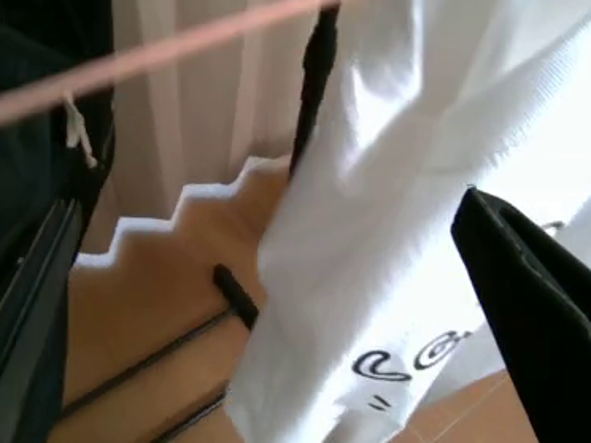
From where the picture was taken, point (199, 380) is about 1092 millimeters away.
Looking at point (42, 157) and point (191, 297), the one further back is point (191, 297).
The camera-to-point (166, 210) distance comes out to 1257 millimeters.
